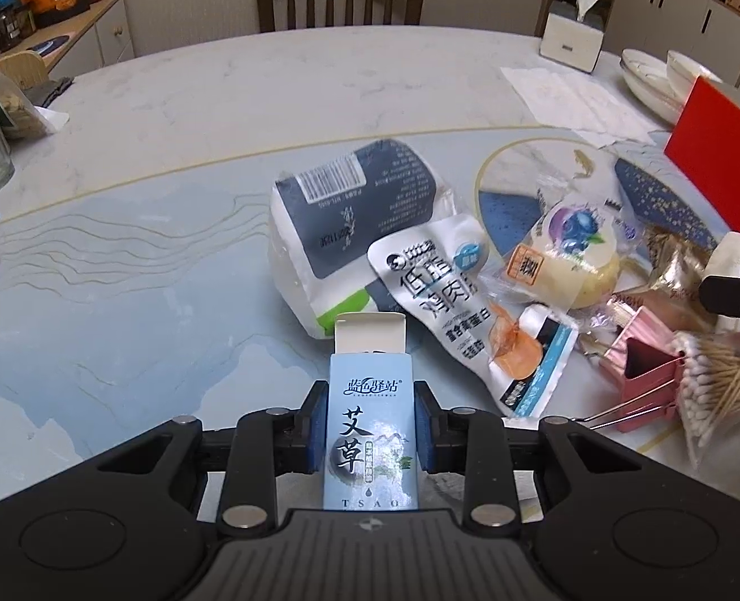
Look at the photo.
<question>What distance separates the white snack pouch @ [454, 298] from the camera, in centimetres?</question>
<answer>From where the picture was taken, the white snack pouch @ [454, 298] is about 20.5 centimetres away.</answer>
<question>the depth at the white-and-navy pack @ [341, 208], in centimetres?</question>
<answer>The white-and-navy pack @ [341, 208] has a depth from the camera of 18.8 centimetres.</answer>
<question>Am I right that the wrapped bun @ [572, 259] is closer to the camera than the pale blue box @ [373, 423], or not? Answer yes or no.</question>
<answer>No</answer>
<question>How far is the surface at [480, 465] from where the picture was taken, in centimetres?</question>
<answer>Looking through the camera, the surface at [480, 465] is about 7.7 centimetres away.</answer>
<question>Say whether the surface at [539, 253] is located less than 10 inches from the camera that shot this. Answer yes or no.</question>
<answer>Yes</answer>
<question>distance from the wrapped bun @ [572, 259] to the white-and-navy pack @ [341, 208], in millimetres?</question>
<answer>Between the wrapped bun @ [572, 259] and the white-and-navy pack @ [341, 208], the distance is 125 millimetres.</answer>
